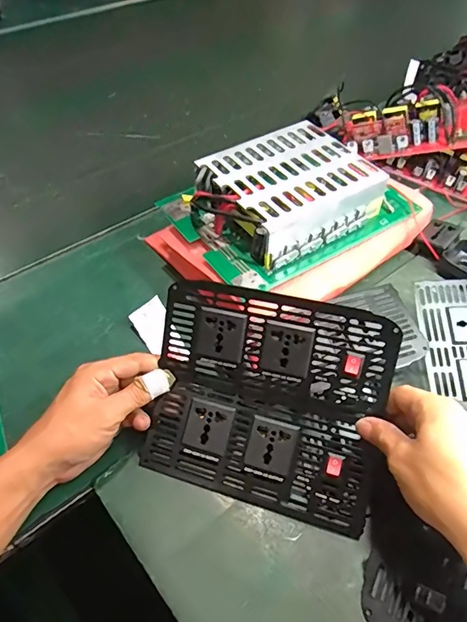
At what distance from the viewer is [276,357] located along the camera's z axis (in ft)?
1.183

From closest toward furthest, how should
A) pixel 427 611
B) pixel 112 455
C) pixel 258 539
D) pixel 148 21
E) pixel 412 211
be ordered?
pixel 427 611 < pixel 258 539 < pixel 112 455 < pixel 412 211 < pixel 148 21

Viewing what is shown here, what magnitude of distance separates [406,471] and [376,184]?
1.021 feet

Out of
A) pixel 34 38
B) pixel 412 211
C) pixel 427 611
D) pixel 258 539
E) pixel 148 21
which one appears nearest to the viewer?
pixel 427 611

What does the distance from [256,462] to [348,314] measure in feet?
0.469

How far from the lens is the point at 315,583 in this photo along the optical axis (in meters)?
0.326

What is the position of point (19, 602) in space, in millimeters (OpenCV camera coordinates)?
(-327, 445, 675)

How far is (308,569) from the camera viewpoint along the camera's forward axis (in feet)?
1.090

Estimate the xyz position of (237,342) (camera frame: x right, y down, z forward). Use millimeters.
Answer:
(3, 26, 369)

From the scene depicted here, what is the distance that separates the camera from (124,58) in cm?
137.5

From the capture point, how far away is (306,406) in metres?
0.363

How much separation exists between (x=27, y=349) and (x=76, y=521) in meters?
0.391

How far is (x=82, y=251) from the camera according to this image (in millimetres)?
566

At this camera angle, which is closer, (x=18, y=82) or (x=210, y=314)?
(x=210, y=314)

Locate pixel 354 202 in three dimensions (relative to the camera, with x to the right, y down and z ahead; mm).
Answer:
(130, -116, 477)

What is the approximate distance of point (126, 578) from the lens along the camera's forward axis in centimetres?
72.6

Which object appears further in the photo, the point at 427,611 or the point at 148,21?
the point at 148,21

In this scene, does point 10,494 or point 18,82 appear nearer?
point 10,494

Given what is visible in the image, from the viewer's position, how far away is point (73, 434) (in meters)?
0.340

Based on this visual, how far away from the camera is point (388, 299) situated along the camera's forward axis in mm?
452

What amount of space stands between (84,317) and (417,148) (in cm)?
49.4

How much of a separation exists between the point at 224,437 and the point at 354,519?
0.400ft

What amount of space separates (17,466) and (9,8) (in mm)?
1190
